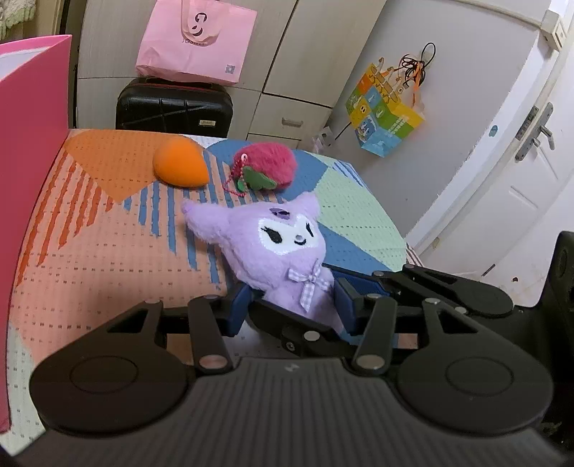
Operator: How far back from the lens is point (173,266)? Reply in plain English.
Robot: Point (173,266) lies at roughly 16.5 centimetres from the camera.
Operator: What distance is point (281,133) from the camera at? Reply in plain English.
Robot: The z-distance from the camera to point (281,133) is 113.2 centimetres.
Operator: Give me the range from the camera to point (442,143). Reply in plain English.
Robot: The picture puts point (442,143) at a depth of 64.4 centimetres.
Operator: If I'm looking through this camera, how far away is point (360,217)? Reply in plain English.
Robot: Point (360,217) lies at roughly 29.3 centimetres from the camera.
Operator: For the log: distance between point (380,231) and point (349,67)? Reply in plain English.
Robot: The Euclidean distance from point (380,231) to point (349,67) measures 96.0 centimetres.
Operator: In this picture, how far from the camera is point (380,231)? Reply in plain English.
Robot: In camera coordinates, point (380,231) has a depth of 28.8 centimetres.
